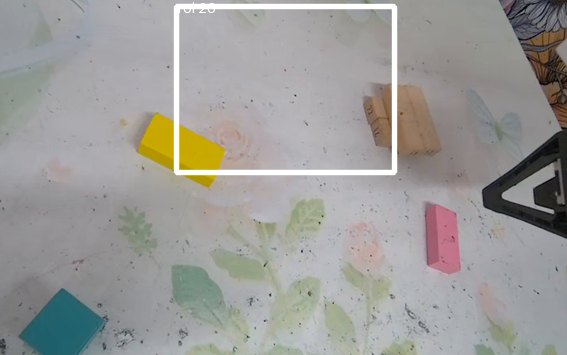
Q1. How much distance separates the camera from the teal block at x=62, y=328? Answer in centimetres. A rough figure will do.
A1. ~20 centimetres

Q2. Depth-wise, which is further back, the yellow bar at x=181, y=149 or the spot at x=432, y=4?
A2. the spot at x=432, y=4

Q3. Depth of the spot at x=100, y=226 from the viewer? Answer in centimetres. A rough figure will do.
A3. ~26 centimetres

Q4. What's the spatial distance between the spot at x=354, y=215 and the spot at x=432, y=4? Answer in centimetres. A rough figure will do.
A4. ~40 centimetres

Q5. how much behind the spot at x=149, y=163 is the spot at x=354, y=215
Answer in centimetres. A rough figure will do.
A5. ~7 centimetres

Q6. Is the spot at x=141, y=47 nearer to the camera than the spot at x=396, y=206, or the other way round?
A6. the spot at x=141, y=47

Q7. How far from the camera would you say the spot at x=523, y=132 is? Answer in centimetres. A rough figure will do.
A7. ~58 centimetres

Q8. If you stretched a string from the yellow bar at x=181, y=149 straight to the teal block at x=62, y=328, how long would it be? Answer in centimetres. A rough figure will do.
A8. ~14 centimetres

